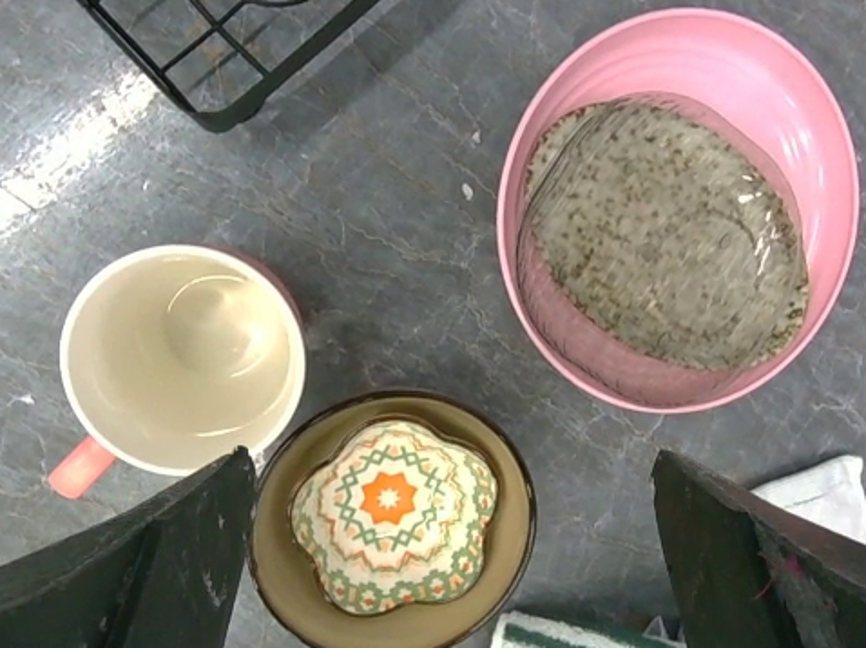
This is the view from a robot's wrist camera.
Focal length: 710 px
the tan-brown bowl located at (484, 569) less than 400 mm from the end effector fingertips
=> Yes
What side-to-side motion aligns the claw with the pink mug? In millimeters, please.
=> The off-center distance of the pink mug from the gripper centerline is 130 mm to the left.
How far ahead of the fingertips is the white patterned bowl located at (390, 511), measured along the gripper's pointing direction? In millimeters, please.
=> The forward offset of the white patterned bowl located at (390, 511) from the gripper's fingertips along the gripper's pointing direction is 100 mm.
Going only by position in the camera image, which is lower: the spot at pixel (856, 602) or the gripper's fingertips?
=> In the camera image, the spot at pixel (856, 602) appears lower than the gripper's fingertips.
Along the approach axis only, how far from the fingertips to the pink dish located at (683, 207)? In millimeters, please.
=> Along the gripper's pointing direction, the pink dish lies ahead of the fingertips by 223 mm.
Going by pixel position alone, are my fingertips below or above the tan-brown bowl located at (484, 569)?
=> The fingertips appear above the tan-brown bowl located at (484, 569) in the camera image.
